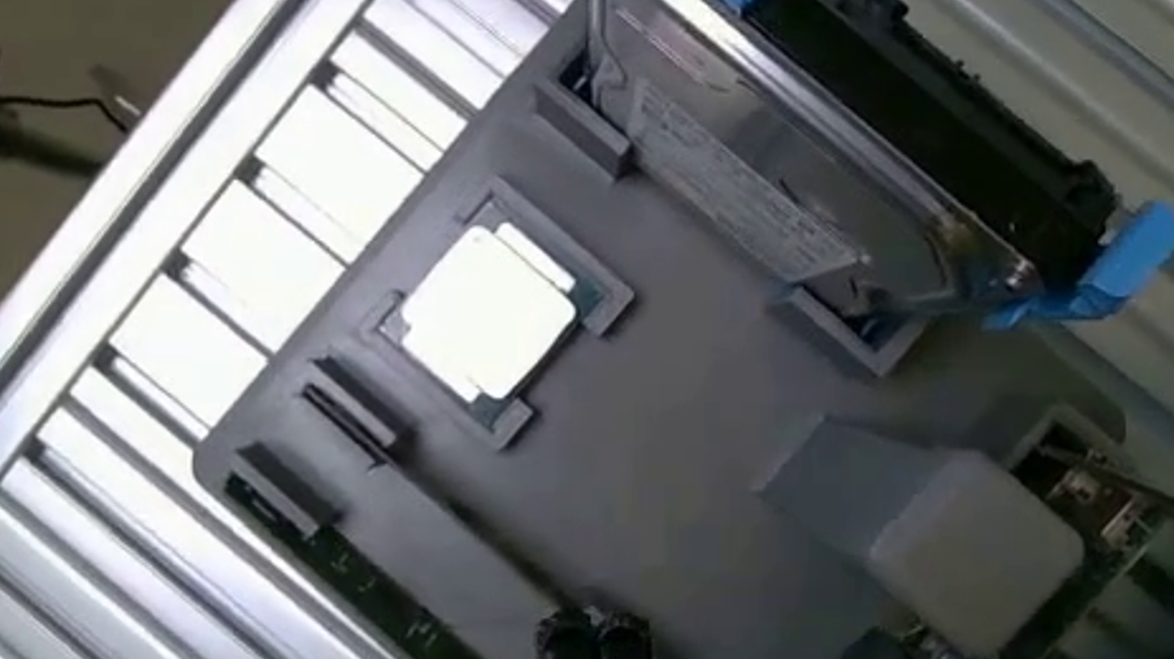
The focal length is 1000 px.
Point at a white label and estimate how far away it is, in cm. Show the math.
Position in the image: (779, 224)
Opposite edges: (631, 114), (830, 272)
Apparent size = √((830 − 631)² + (272 − 114)²) = 254 px
Physical size ≈ 6.2 cm
Depth = focal length × physical size / apparent size = 1000 × 6.2 / 254 = 24.4 cm
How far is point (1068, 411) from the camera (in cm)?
26.6
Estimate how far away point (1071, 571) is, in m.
0.17
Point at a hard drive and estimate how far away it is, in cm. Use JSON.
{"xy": [812, 127], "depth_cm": 16.7}
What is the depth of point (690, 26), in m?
0.17
